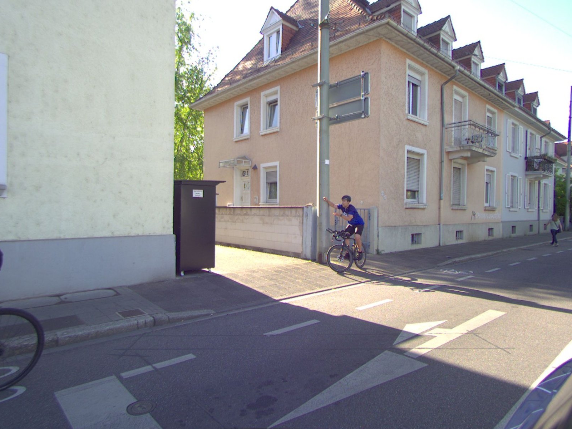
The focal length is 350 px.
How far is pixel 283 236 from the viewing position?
10.8 metres

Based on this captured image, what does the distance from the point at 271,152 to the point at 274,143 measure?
396 millimetres

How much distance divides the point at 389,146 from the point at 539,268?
556cm

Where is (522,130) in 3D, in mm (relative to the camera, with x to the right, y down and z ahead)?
(14802, -5091, 23283)

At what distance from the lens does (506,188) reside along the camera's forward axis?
843 inches

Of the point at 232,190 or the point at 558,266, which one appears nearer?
the point at 558,266

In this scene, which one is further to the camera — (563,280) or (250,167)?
(250,167)

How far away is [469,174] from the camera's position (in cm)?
1767

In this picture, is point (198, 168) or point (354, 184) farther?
point (198, 168)

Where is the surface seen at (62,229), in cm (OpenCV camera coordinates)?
(-374, 25, 571)

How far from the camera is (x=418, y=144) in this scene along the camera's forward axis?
14154 millimetres

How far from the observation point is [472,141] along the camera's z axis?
17.8 meters

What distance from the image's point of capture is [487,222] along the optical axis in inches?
762

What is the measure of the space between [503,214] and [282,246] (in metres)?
16.2

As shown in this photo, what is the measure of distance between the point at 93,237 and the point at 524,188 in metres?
25.7

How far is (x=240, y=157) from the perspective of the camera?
1695 cm

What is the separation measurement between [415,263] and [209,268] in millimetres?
6102

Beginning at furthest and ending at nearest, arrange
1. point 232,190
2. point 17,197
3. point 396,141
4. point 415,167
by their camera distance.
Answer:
point 232,190
point 415,167
point 396,141
point 17,197

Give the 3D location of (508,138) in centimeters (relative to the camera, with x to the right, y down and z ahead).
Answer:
(1288, -428, 2155)

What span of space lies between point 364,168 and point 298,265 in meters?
5.30

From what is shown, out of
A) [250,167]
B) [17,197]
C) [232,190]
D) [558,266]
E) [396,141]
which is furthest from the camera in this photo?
[232,190]

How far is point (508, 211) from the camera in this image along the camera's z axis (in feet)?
71.6

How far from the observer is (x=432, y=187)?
15.0m
